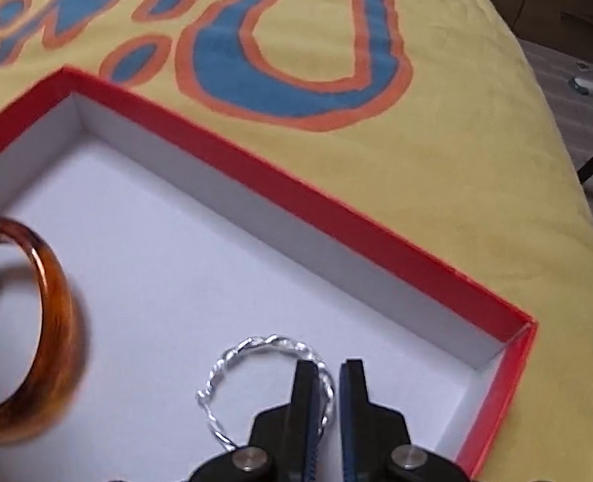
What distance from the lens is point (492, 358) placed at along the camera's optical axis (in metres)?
0.12

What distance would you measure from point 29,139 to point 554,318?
0.23 meters

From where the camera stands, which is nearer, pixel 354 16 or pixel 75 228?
pixel 75 228

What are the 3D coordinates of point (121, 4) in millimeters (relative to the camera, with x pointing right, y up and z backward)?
(-118, 156, -242)

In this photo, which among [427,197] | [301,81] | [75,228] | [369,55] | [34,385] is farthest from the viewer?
[369,55]

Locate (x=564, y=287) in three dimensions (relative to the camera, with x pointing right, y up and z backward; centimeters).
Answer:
(11.7, -2.0, -16.5)

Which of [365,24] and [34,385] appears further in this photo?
[365,24]

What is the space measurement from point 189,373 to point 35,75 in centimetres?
20.1

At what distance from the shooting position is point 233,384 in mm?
129

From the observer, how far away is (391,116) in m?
0.21

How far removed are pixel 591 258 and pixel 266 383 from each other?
16.9cm

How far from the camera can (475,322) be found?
0.379 ft

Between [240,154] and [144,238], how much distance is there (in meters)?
0.05

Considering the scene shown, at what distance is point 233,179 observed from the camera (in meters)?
0.14

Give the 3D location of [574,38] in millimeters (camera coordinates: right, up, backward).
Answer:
(996, 762, -1237)

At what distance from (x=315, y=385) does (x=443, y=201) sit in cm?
10.8

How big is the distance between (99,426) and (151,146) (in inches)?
4.00

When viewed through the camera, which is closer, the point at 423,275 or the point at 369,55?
the point at 423,275

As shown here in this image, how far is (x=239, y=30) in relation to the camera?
9.21 inches

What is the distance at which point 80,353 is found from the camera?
13.1 cm

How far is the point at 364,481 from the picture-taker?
0.07 metres

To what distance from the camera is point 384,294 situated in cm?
13.2

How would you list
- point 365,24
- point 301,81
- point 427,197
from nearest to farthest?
point 427,197, point 301,81, point 365,24
